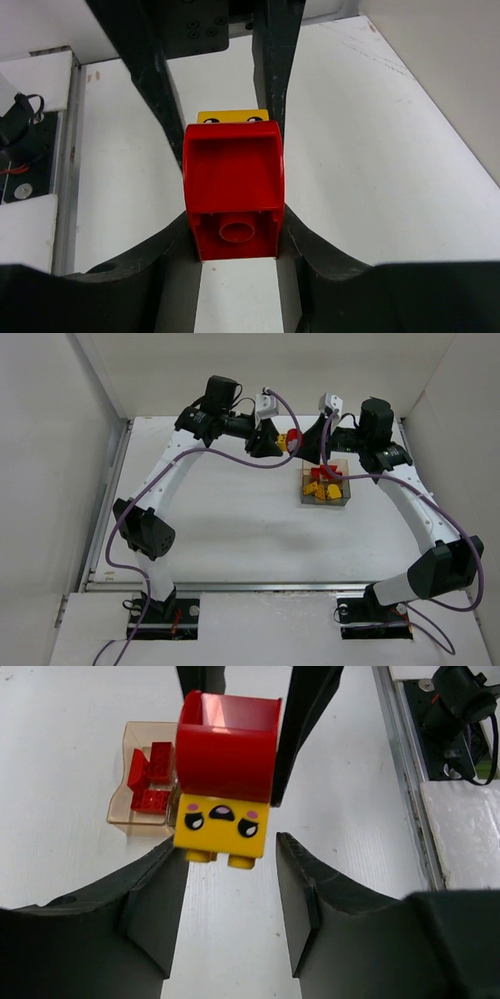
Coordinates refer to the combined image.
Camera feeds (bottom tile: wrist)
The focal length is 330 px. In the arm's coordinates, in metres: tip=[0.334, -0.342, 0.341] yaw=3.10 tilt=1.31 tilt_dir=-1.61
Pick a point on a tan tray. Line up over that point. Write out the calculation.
Tan tray: at (117, 817)
Spot straight below the gripper: (230, 838)
Error right in the picture ~ -0.175 m
Error up in the picture ~ 0.120 m
Picture right, in the arm's axes = (cos(yaw), sin(yaw)) = (cos(3.10), sin(3.10)) = (-0.999, 0.042)
Picture up, in the arm's axes = (-sin(yaw), cos(yaw)) = (-0.042, -0.999)
Move = error right * picture right + error up * picture up = -0.175 * (-0.999, 0.042) + 0.120 * (-0.042, -0.999) = (0.170, -0.127) m
New position = tip + move = (0.334, -0.342) + (0.170, -0.127) = (0.504, -0.469) m
Distance to move = sqrt(0.170**2 + (-0.127)**2) = 0.212 m
Lined up before the move (within 0.02 m)? 0.212 >= 0.02, so no
